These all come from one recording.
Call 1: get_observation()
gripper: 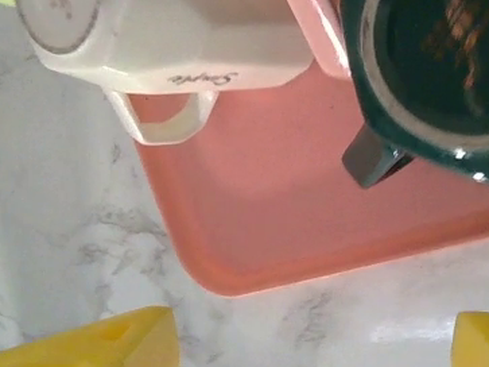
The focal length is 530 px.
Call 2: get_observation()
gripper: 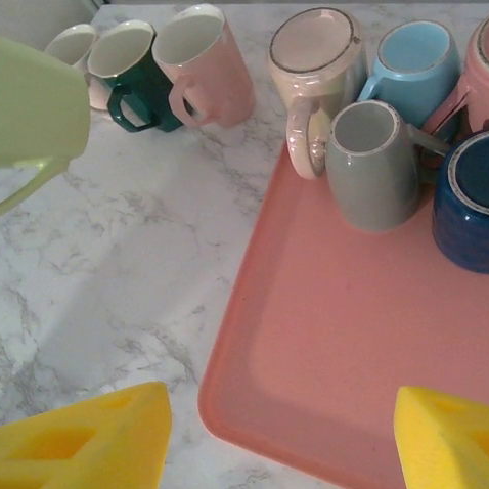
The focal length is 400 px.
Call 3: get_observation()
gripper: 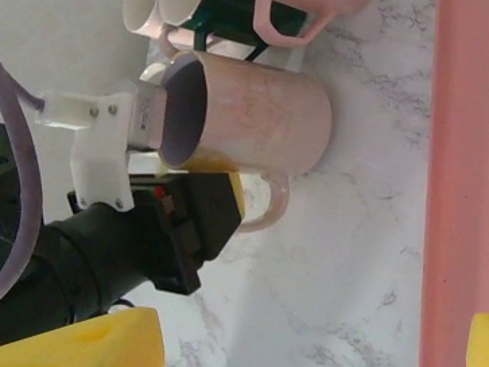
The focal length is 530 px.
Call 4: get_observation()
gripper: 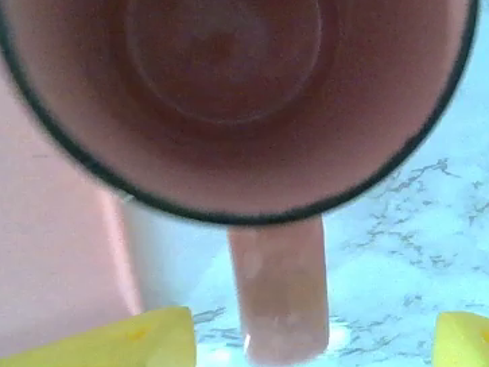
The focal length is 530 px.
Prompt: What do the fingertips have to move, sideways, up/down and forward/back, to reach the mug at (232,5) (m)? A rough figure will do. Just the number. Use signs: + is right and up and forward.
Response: -0.03, 0.03, 0.13

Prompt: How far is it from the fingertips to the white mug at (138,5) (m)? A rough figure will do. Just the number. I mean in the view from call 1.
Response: 0.11

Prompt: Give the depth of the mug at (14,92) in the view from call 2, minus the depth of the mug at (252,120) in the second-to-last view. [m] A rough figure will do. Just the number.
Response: -0.14

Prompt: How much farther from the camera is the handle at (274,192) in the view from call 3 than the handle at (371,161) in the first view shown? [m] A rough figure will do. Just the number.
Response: 0.26

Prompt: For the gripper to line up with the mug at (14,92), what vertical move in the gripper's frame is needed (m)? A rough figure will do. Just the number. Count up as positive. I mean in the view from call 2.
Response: 0.06

